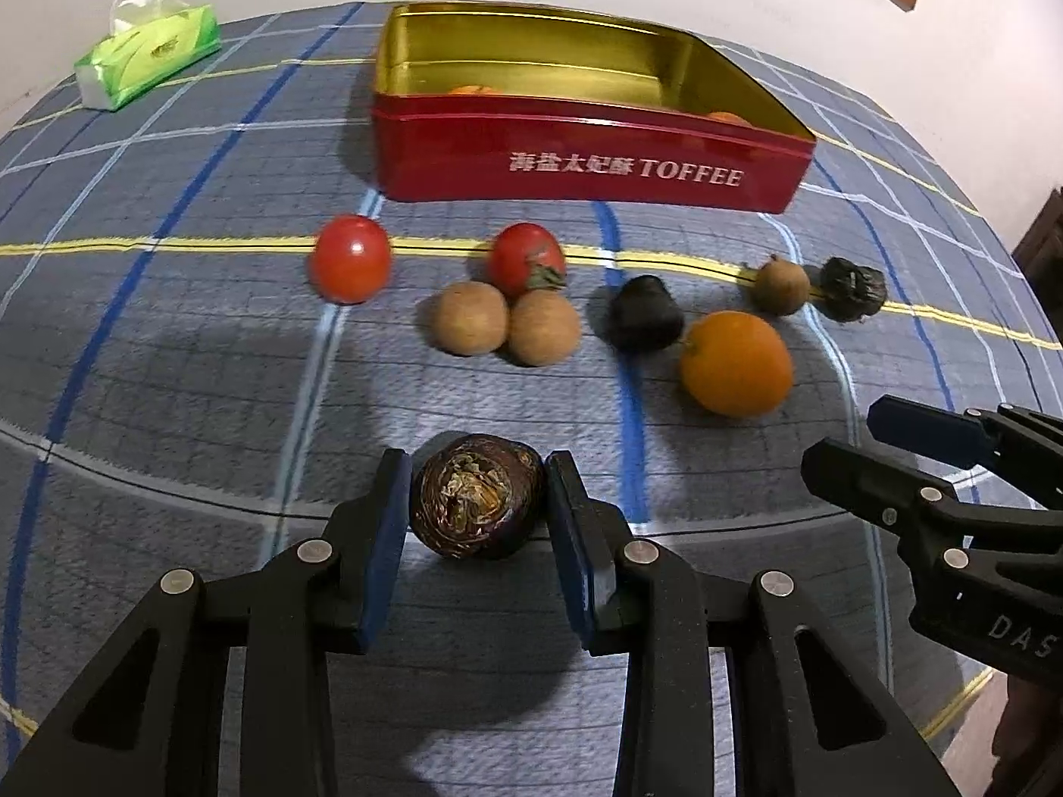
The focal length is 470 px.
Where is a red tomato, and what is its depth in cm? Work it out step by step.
Pixel: (352, 254)
Opposite edges: (335, 302), (367, 218)
Apparent size = √((367 − 335)² + (302 − 218)²) = 90 px
True size ≈ 3.1 cm
Distance from the camera = focal length × true size / apparent size = 470 × 3.1 / 90 = 16.2 cm
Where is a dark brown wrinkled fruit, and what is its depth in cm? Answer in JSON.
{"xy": [479, 493], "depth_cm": 10.4}
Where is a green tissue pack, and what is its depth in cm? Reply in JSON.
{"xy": [142, 52], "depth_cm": 27.0}
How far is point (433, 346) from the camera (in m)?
0.16
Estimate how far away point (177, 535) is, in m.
0.11
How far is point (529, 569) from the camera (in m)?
0.12
